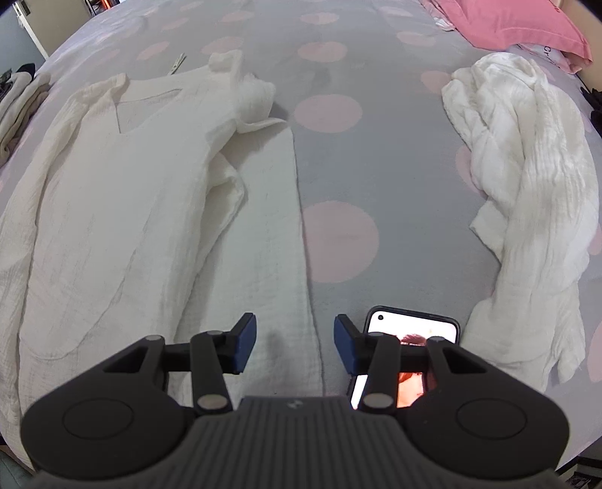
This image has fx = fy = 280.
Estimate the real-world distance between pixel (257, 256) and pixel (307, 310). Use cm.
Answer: It comes to 5.9 cm.
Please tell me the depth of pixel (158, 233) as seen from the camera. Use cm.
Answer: Close to 22.9 cm.
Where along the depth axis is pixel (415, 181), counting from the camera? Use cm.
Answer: Close to 24.0 cm.
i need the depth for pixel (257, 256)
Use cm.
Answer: Its depth is about 22.2 cm.
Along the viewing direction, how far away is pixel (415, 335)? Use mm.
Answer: Estimated at 185 mm.
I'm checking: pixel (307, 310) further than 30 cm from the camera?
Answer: no
